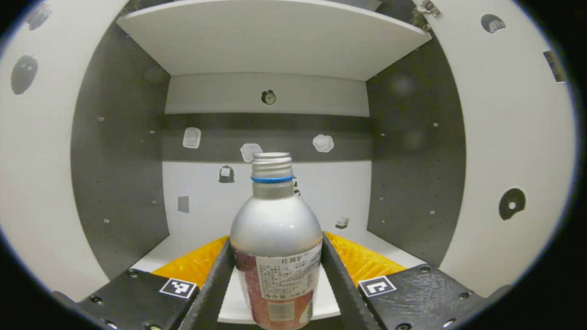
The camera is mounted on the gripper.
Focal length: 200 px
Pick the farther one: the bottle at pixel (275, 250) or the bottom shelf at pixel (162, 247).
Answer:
The bottom shelf.
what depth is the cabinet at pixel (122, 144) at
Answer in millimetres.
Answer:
210 millimeters.
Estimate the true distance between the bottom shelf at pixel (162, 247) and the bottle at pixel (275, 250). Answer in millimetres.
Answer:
362 millimeters.
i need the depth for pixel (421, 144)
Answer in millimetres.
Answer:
278 millimeters.
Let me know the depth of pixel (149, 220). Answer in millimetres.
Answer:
288 millimeters.
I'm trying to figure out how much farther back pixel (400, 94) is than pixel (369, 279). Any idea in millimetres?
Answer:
237 millimeters.
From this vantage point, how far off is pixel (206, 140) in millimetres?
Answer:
370 millimeters.
